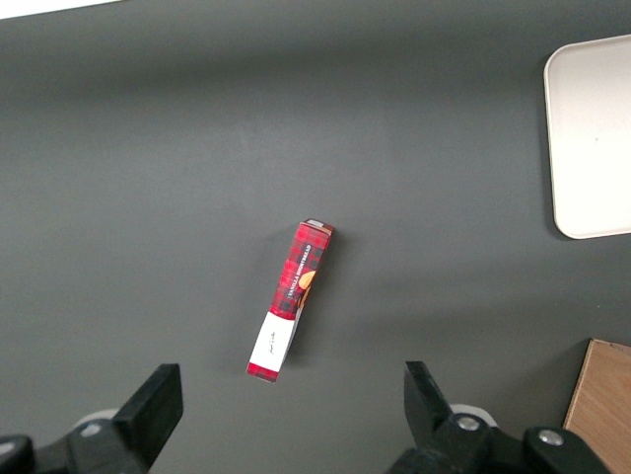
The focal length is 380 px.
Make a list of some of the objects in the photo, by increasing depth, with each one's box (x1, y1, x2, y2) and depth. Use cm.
red plaid box: [246, 219, 333, 382], 48.3 cm
brown wooden box: [564, 340, 631, 474], 52.4 cm
white tray: [544, 36, 631, 239], 52.7 cm

